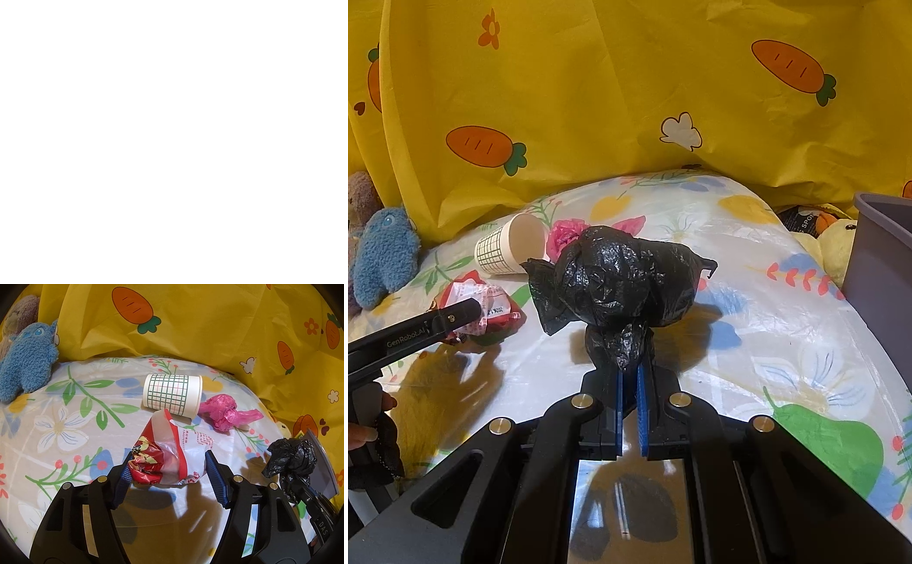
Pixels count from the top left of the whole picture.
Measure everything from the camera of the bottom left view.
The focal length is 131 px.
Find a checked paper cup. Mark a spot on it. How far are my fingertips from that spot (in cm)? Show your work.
Where the fingertips would meet: at (170, 455), depth: about 13.1 cm
Checked paper cup: at (172, 393), depth: about 16.8 cm
Forward = object depth - fingertip depth = 16.8 - 13.1 = 3.7 cm
Right of the fingertips: about 0.3 cm
Down from the fingertips: about -7.0 cm
Straight-line distance = sqrt(forward^2 + right^2 + down^2) = sqrt(3.7^2 + 0.3^2 + (-7.0)^2) = 7.9 cm
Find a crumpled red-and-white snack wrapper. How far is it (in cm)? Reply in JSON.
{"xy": [187, 452], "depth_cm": 10.5}
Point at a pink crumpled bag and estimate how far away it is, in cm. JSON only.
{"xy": [223, 413], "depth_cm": 18.5}
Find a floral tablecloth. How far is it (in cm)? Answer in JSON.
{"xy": [64, 424], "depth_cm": 13.9}
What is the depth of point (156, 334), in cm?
29.3
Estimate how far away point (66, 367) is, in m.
0.211
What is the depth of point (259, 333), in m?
0.217
